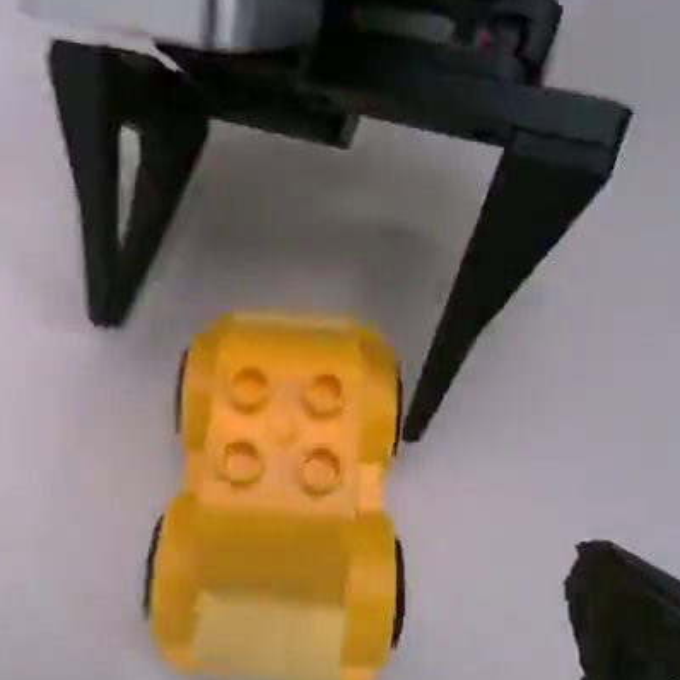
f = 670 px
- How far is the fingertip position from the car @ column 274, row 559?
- About 4.7 cm
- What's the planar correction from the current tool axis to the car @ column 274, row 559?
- 0.6 cm right, then 3.0 cm down
